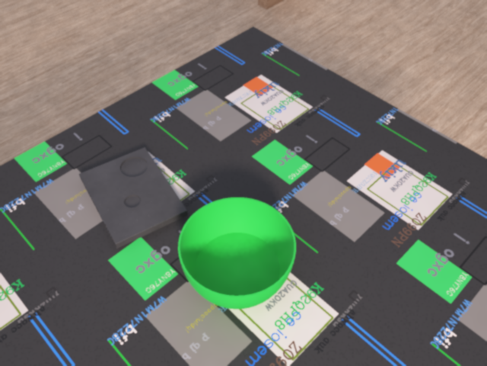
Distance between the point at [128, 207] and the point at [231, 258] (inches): 6.9
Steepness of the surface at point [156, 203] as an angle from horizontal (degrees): 0
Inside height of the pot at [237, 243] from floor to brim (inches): 2.3
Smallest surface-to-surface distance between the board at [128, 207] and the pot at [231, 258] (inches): 2.0
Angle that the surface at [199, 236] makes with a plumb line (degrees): 19
